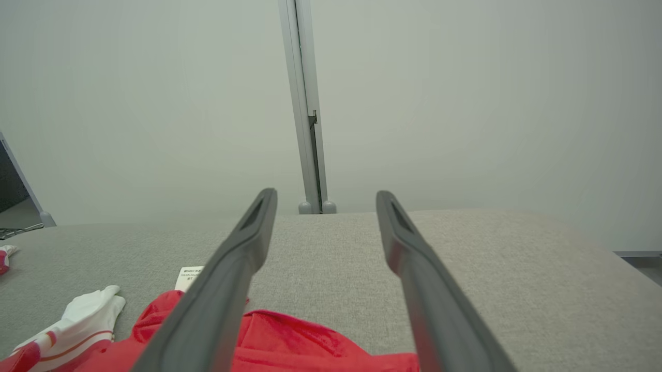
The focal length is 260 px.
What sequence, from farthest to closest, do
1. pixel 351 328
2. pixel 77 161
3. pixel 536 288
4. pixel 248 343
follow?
pixel 77 161
pixel 536 288
pixel 351 328
pixel 248 343

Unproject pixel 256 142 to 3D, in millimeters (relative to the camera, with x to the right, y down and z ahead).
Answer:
(-193, -111, 673)

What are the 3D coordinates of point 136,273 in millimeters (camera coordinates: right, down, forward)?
(-246, 115, 317)

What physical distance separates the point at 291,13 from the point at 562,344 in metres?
0.68

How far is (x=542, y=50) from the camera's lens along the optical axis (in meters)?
0.52

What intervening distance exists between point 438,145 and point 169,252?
0.60 metres

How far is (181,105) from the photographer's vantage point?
650 millimetres

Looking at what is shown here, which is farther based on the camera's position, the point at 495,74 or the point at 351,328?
the point at 495,74

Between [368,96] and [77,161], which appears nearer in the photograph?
[368,96]

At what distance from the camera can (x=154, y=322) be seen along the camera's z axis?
8.23 inches

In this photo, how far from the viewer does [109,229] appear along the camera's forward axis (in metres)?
0.46

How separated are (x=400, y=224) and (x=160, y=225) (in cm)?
50.3

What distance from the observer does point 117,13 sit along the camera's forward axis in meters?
0.57

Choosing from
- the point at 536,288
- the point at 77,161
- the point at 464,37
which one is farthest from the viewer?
the point at 77,161

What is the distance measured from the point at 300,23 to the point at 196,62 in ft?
0.89

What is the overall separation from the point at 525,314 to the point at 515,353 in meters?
0.05

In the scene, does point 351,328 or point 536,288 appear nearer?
point 351,328

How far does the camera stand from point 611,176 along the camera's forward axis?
604mm

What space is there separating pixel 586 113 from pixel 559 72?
124 mm

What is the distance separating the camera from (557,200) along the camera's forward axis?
2.121 ft

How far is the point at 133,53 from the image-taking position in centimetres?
61.0

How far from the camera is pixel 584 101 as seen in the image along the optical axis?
548 millimetres

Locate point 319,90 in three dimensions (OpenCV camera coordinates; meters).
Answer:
(-0.022, -0.226, 0.607)
